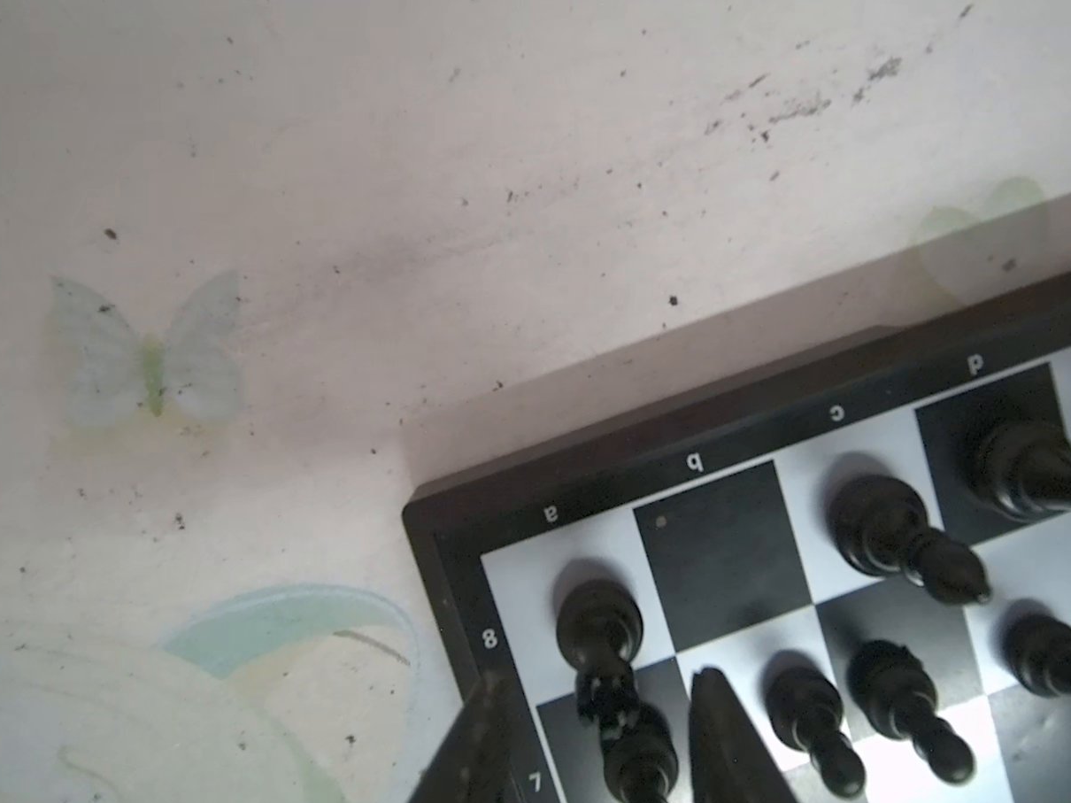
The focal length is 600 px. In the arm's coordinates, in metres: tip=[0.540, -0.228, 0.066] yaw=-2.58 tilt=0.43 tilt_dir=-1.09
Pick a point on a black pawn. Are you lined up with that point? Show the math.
Black pawn: at (639, 763)
Going straight down, the gripper lands at: (594, 643)
Gap right in the image ≈ 0.009 m
Gap up in the image ≈ -0.027 m
Image right, in the arm's axes = (cos(yaw), sin(yaw)) = (cos(-2.58), sin(-2.58)) = (-0.846, -0.533)
Image up, in the arm's axes = (-sin(yaw), cos(yaw)) = (0.533, -0.846)
Move = gap right · image right + gap up · image up = 0.009 · (-0.846, -0.533) + (-0.027) · (0.533, -0.846) = (-0.022, 0.018) m
Goal = tip + move = (0.540, -0.228) + (-0.022, 0.018) = (0.518, -0.210) m
Length of the move = √((-0.022)² + 0.018²) = 0.028 m
Lined up (within 0.02 m)? 0.028 ≥ 0.02, so no
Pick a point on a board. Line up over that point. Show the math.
Board: at (723, 558)
Going straight down, the gripper lands at: (594, 643)
Gap right in the image ≈ 0.028 m
Gap up in the image ≈ 0.012 m
Image right, in the arm's axes = (cos(yaw), sin(yaw)) = (cos(-2.58), sin(-2.58)) = (-0.846, -0.533)
Image up, in the arm's axes = (-sin(yaw), cos(yaw)) = (0.533, -0.846)
Move = gap right · image right + gap up · image up = 0.028 · (-0.846, -0.533) + 0.012 · (0.533, -0.846) = (-0.017, -0.025) m
Goal = tip + move = (0.540, -0.228) + (-0.017, -0.025) = (0.523, -0.253) m
Length of the move = √((-0.017)² + (-0.025)²) = 0.030 m
Lined up to begin with (within 0.02 m)? 0.030 ≥ 0.02, so no
